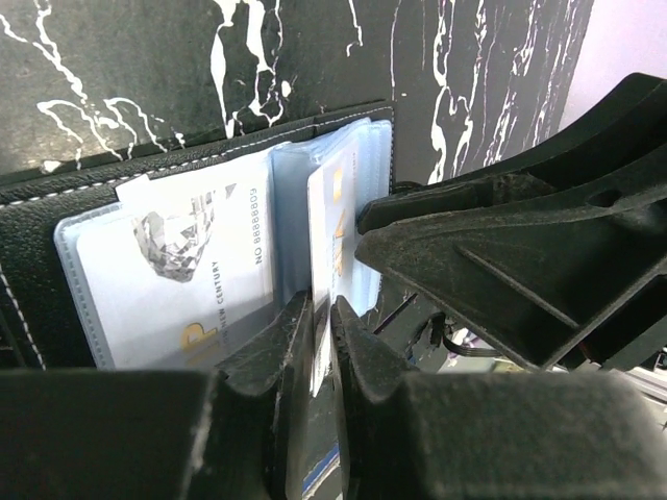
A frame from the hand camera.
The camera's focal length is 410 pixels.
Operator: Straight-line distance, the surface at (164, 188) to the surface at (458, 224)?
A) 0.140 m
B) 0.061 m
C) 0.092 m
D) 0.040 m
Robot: C
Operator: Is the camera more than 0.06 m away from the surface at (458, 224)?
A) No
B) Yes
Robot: B
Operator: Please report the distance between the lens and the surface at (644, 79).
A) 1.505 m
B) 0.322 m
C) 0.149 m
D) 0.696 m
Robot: C
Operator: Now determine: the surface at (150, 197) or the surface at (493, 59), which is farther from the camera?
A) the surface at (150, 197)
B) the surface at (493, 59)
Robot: B
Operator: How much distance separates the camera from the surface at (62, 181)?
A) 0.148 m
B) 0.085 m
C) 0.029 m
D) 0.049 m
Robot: B
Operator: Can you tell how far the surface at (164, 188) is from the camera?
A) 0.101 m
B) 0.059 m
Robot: A
